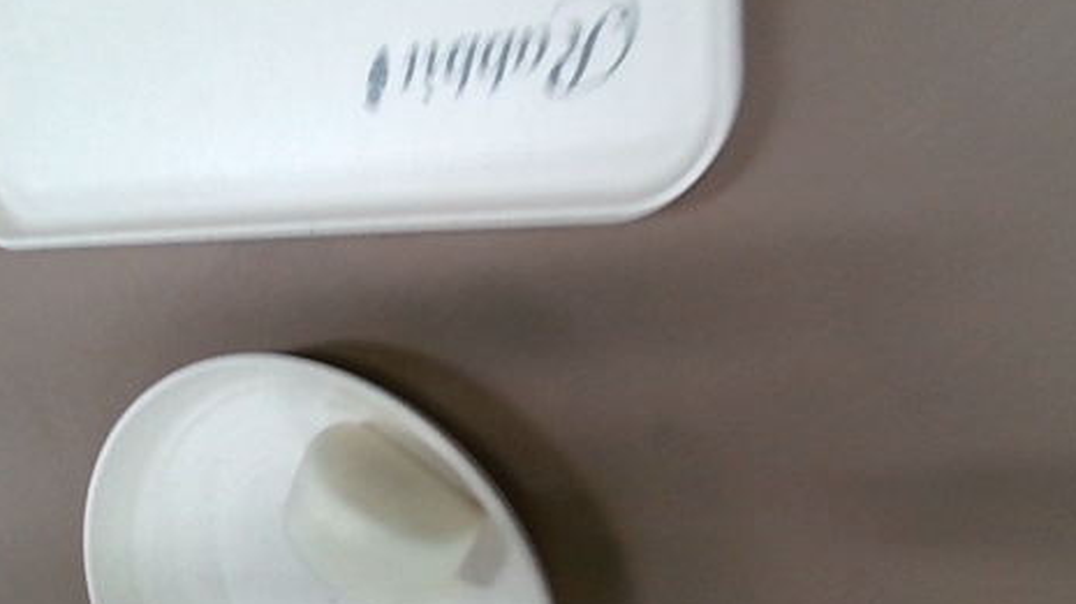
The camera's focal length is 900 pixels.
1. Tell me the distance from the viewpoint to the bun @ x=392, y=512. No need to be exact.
around 11 inches
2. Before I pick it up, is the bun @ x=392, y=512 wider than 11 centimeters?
no
